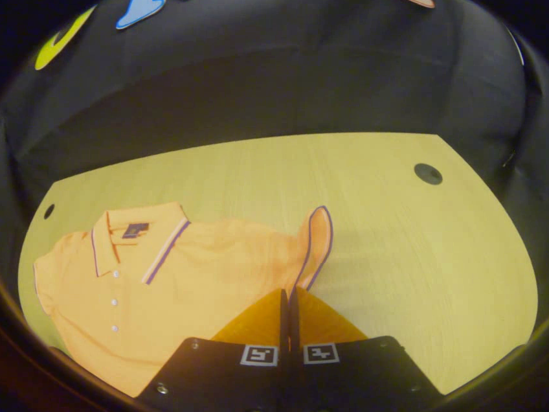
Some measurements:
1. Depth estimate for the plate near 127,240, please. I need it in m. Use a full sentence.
No plate in view, so I can't say.
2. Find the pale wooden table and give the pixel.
390,234
